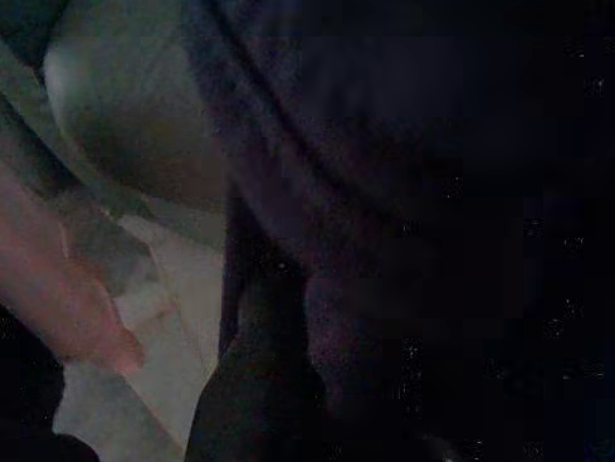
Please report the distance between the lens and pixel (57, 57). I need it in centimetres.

53.5

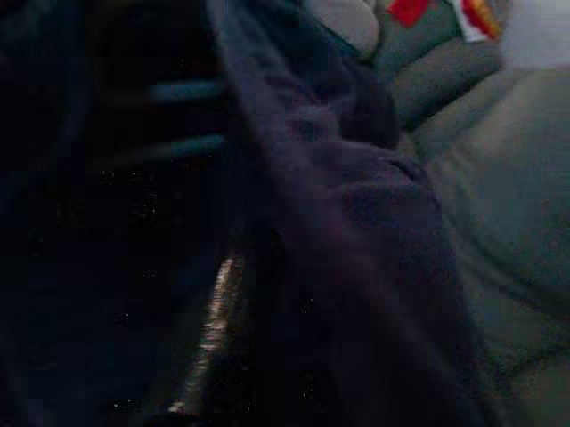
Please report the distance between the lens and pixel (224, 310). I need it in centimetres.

6.6

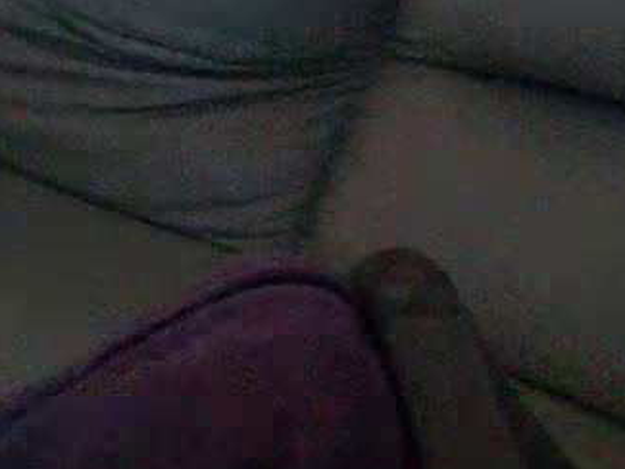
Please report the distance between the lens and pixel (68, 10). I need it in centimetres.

72.3

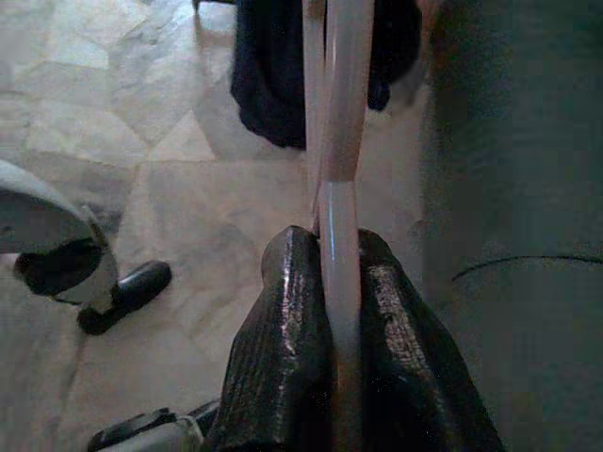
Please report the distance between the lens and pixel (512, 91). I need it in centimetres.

48.3

